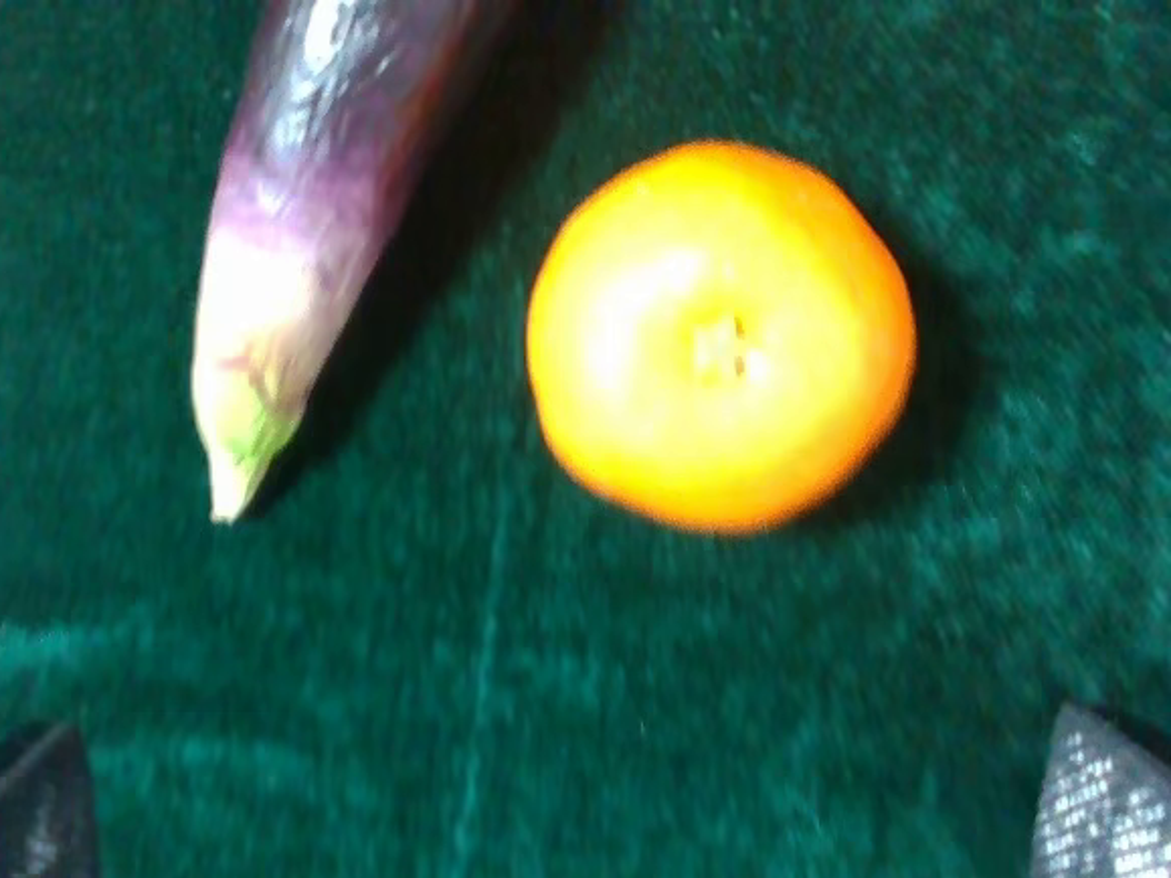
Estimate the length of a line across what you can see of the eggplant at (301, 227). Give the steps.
Real size ≈ 3.6 cm
Edges: (217, 184), (375, 266)
Size in the image = √((375 - 217)² + (266 - 184)²) = 178 px
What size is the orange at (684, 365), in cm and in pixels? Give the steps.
Real size ≈ 7.4 cm
Edges: (561, 463), (866, 222)
Size in the image = √((866 - 561)² + (463 - 222)²) = 389 px
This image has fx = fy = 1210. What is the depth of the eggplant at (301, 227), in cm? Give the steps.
Distance from the camera = focal length × real size / size in the image = 1210 × 3.6 / 178 = 24.5 cm
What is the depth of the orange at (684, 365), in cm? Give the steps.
Distance from the camera = focal length × real size / size in the image = 1210 × 7.4 / 389 = 23.0 cm
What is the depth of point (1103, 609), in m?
0.27
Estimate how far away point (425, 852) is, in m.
0.31
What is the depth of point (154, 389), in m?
0.30
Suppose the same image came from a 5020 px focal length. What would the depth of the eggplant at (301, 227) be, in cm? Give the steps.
Distance from the camera = focal length × real size / size in the image = 5020 × 3.6 / 178 = 101.5 cm
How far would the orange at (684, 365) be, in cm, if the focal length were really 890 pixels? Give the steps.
Distance from the camera = focal length × real size / size in the image = 890 × 7.4 / 389 = 16.9 cm
